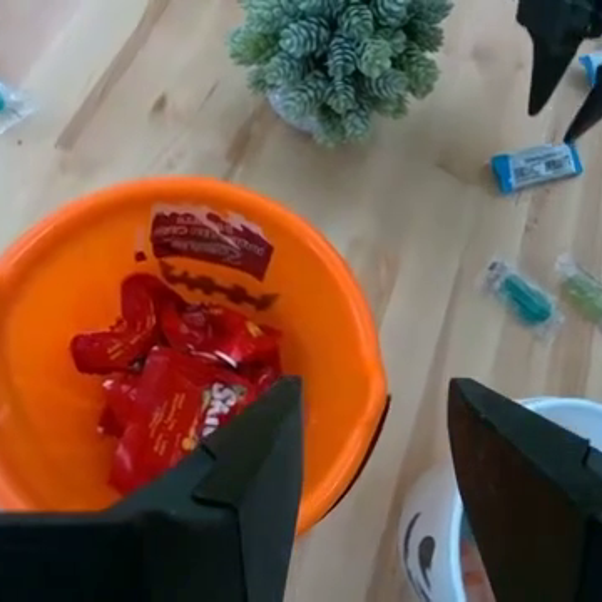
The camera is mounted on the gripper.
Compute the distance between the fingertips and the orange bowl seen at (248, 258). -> 184 mm.
